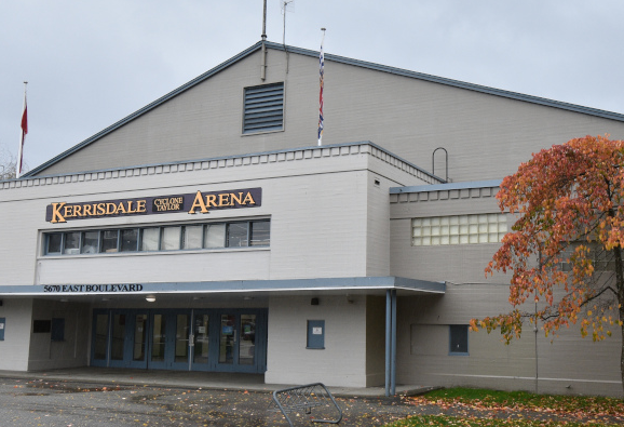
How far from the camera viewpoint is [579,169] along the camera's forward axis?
14782mm

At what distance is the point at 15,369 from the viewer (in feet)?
82.6

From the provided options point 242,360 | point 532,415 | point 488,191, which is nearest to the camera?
point 532,415

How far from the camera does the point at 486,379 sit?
19.0m

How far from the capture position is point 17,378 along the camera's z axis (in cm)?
2251

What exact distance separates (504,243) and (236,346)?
11.3m

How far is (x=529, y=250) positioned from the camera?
608 inches

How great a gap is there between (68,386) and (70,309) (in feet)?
22.1

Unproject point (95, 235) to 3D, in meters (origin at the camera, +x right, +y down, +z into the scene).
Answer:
(-6.98, 0.70, 24.24)

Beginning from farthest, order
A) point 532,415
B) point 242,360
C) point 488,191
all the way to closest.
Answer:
1. point 242,360
2. point 488,191
3. point 532,415

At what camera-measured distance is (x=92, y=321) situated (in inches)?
1071

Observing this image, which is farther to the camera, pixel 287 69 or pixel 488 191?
pixel 287 69

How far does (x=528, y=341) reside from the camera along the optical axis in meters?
18.6

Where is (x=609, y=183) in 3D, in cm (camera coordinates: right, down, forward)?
(623, -64, 1485)

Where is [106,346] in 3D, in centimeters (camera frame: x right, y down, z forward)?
(-731, 475, 2667)

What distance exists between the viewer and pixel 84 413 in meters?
15.3

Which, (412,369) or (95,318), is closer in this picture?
(412,369)

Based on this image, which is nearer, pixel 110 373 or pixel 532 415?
pixel 532 415

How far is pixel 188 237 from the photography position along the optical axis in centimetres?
2249

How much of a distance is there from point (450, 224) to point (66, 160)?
724 inches

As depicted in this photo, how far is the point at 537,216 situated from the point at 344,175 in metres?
5.77

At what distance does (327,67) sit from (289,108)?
6.60ft

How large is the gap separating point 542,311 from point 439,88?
9523mm
